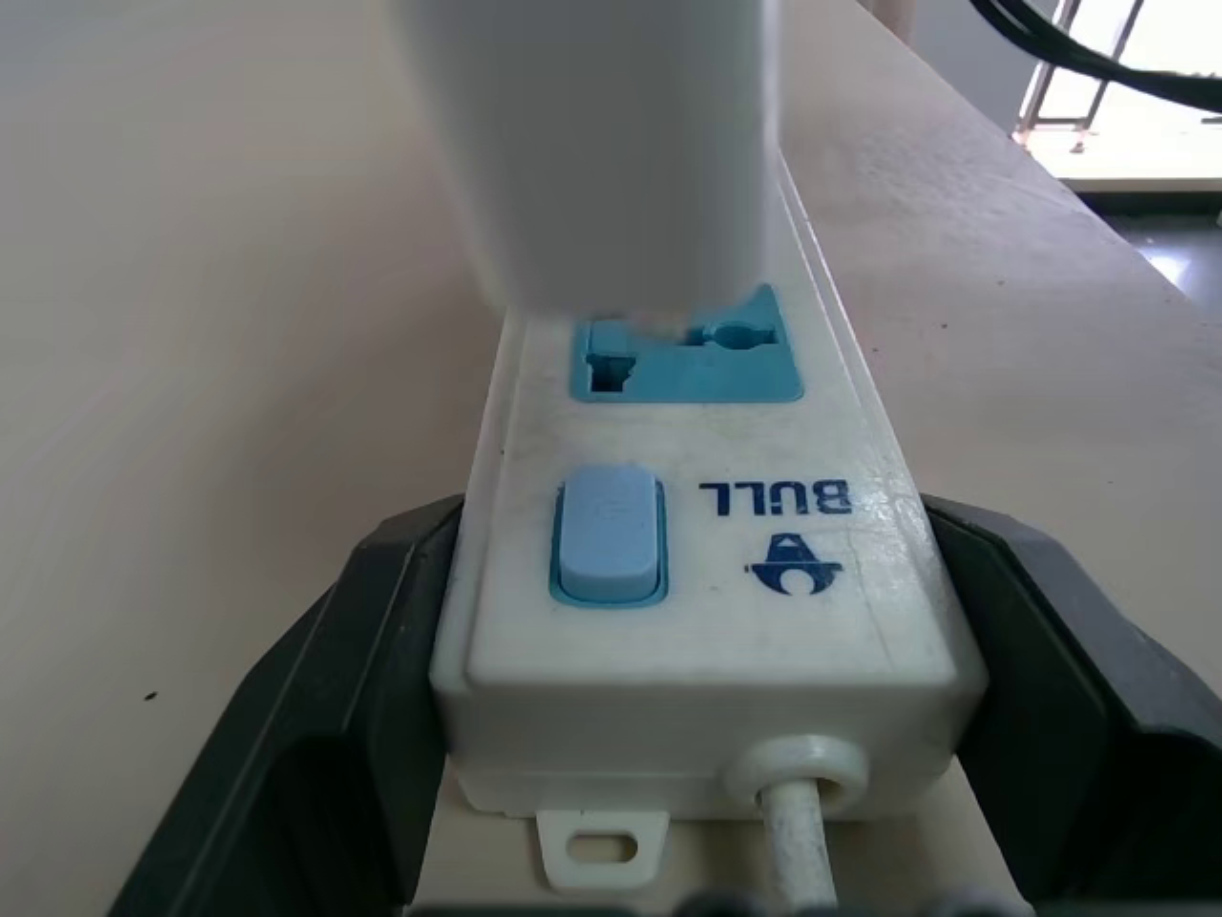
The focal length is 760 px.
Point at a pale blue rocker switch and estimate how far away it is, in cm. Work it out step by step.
Position in the image: (606, 539)
Edge pixels: (554, 534), (665, 534)
Apparent size = 665 − 554 = 111 px
Real size ≈ 1.2 cm
Depth = focal length × real size / apparent size = 760 × 1.2 / 111 = 8.2 cm
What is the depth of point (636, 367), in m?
0.11
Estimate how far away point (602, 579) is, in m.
0.08
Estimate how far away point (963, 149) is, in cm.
25.6
